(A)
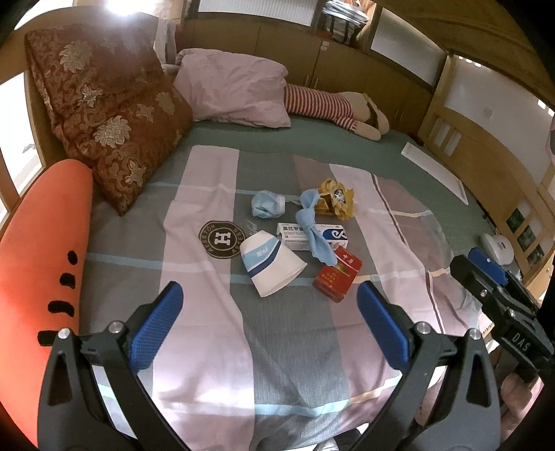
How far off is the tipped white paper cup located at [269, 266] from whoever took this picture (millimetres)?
304
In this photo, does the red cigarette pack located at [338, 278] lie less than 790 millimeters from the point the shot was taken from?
Yes.
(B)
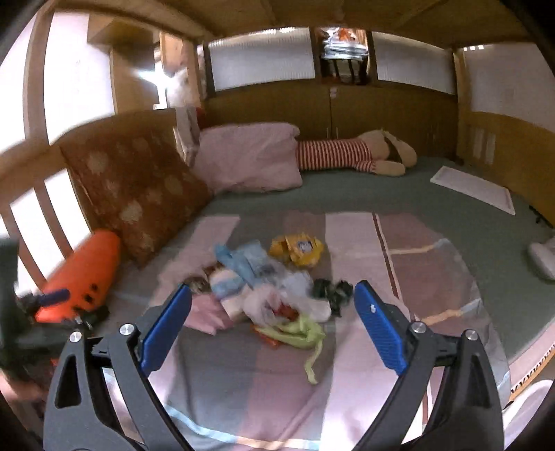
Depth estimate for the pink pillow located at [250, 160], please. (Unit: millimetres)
901
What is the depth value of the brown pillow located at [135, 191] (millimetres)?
542
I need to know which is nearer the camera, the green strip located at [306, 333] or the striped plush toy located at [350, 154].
green strip
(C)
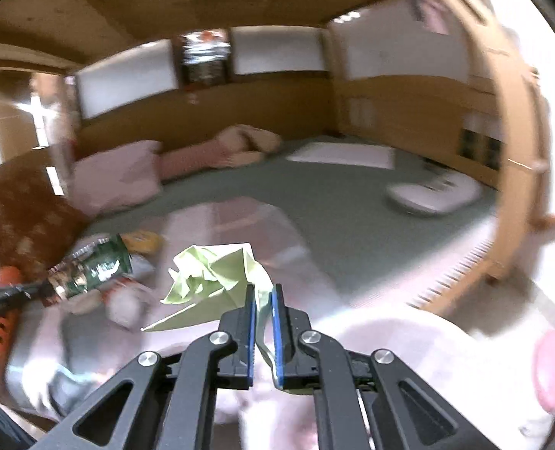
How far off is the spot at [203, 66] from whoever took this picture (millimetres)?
1369
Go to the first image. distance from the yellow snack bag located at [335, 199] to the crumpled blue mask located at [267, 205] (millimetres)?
142
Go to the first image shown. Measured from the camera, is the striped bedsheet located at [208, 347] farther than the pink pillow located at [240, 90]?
No.
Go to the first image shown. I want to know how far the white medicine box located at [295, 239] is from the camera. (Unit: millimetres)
365
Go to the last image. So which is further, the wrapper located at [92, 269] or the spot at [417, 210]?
spot at [417, 210]
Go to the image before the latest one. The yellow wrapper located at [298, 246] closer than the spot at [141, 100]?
Yes.
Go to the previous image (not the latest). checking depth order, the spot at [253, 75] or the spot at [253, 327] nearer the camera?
spot at [253, 327]
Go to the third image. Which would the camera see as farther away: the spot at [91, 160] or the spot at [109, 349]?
spot at [91, 160]
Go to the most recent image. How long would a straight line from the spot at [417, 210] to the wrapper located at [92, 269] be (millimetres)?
719
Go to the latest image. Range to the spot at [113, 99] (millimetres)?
1167
